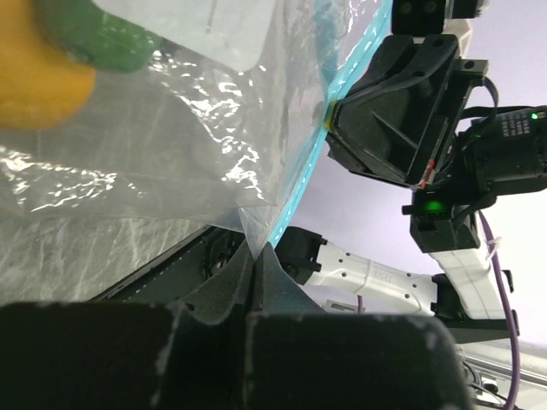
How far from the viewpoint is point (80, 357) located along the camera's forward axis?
3.0 cm

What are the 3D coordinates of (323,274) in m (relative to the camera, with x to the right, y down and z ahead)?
(0.077, 0.101, 0.500)

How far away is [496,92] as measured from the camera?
0.794 ft

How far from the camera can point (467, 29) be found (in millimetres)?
242

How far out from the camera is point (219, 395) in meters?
0.06

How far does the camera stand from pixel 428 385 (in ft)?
0.09

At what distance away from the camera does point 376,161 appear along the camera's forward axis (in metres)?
0.20

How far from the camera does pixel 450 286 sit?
504 mm

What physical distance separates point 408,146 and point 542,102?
65.0 cm

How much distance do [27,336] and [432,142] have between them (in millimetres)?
229

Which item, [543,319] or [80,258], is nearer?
[80,258]

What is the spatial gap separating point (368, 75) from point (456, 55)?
6.3cm

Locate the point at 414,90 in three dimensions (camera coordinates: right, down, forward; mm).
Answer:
(91, -74, 211)

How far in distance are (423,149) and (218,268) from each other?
0.38 meters

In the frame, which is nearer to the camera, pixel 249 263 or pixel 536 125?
pixel 249 263

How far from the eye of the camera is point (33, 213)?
187mm

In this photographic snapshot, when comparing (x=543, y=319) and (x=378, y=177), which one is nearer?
(x=378, y=177)

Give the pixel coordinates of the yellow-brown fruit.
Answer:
(34, 81)
